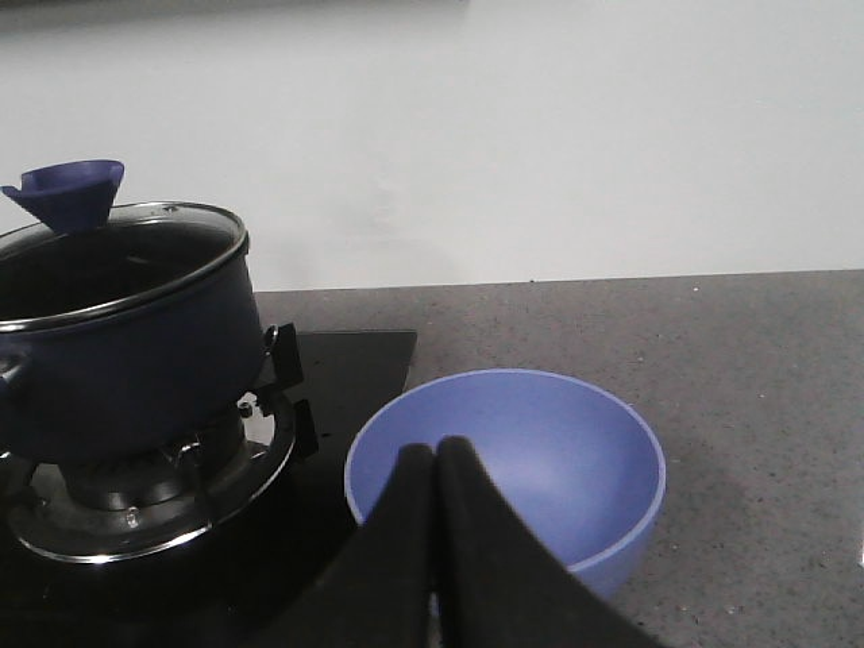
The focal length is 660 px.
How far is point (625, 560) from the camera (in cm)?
26.8
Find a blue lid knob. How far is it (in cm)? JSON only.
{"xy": [70, 196], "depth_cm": 35.3}
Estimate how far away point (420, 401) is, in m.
0.374
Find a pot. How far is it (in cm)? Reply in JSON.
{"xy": [132, 340], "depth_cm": 32.5}
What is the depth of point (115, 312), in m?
0.316
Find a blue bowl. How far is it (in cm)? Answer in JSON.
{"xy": [574, 459], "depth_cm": 36.8}
